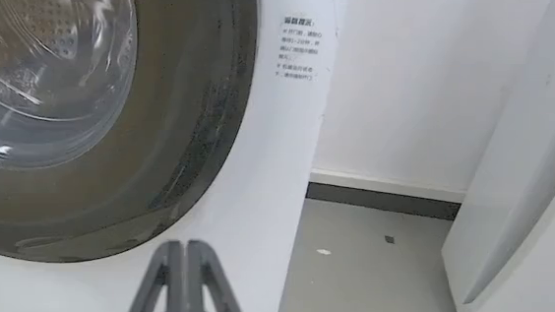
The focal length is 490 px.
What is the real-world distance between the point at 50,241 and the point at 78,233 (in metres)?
0.036

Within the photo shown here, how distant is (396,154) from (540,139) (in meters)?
0.346

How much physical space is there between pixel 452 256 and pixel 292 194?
0.521 metres

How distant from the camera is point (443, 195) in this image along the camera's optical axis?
1.034 meters

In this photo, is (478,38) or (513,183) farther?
(478,38)

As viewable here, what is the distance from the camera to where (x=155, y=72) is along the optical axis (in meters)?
0.369

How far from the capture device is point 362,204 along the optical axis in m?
1.065

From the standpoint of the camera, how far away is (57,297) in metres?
0.558

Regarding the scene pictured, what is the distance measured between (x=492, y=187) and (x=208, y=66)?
1.850 ft

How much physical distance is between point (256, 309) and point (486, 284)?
0.396 m

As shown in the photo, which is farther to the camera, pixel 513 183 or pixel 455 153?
pixel 455 153

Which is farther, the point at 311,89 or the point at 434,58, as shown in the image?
the point at 434,58

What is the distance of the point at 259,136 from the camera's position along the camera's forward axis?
1.422 ft

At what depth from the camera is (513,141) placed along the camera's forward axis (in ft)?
2.417

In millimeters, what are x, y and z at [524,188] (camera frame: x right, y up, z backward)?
(309, -45, -688)

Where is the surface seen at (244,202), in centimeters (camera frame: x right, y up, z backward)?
(-3.2, -4.4, -46.8)

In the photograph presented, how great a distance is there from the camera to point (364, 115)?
966 millimetres

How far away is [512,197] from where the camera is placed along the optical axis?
71.3 centimetres

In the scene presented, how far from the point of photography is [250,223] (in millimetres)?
481

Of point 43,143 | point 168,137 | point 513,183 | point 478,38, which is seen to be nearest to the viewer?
point 168,137

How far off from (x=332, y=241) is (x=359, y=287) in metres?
0.128

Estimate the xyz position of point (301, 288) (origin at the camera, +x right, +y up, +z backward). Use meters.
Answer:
(0.041, -0.227, -0.833)

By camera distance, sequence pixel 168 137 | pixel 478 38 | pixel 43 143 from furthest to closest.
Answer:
pixel 478 38 > pixel 43 143 > pixel 168 137
